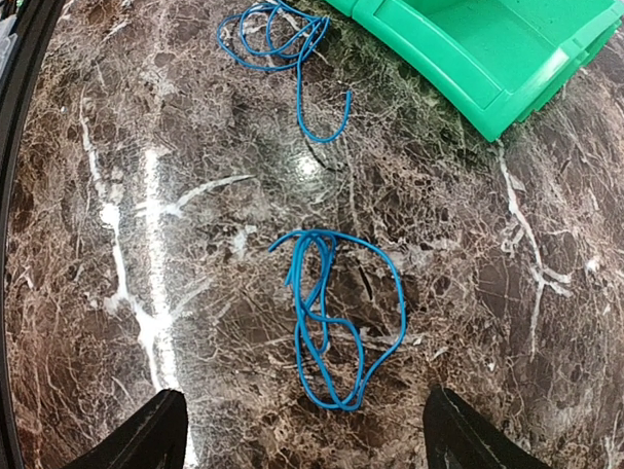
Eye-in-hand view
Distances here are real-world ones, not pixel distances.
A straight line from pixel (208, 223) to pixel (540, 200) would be 8 inches long.
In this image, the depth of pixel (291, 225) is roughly 7 inches.
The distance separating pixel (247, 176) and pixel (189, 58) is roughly 4 inches.
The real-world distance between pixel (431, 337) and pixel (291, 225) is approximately 4 inches.
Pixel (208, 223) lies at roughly 7 inches from the camera.
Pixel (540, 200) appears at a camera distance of 7 inches.
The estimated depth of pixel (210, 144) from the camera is 8 inches.
